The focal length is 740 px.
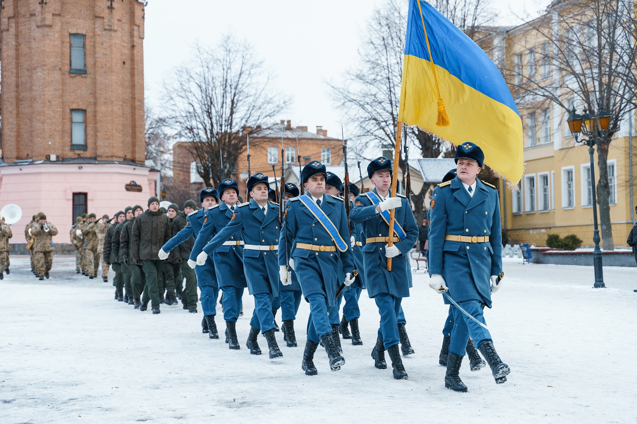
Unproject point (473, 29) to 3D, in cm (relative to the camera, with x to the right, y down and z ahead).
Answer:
(763, -902, 3653)

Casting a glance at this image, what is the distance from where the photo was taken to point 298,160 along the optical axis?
417 inches

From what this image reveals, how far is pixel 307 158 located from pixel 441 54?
66.7m

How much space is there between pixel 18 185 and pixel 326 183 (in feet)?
105

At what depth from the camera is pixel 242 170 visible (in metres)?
63.9

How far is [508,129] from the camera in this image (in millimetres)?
7711

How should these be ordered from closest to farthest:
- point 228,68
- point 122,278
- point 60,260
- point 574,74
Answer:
point 122,278 → point 574,74 → point 60,260 → point 228,68

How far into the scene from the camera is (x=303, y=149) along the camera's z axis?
78938 millimetres

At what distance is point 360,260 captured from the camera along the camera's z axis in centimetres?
957

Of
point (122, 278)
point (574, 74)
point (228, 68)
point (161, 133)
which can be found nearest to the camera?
point (122, 278)

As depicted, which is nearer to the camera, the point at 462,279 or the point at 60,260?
the point at 462,279

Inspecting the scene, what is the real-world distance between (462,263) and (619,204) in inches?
1257

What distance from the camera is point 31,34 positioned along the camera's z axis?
37.7 meters

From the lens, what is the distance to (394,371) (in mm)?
6895

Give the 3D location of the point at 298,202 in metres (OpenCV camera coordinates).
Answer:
(-0.20, -0.10, 7.63)

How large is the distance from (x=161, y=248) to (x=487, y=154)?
6.10 meters

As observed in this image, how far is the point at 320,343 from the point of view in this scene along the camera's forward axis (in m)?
9.35

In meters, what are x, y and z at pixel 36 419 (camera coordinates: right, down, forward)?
(-2.12, 1.56, 5.57)

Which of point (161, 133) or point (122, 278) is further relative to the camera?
point (161, 133)

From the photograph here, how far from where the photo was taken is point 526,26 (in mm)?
34906

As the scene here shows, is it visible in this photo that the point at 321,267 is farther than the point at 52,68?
No

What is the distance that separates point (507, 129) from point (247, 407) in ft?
13.0

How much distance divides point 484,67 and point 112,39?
3367cm
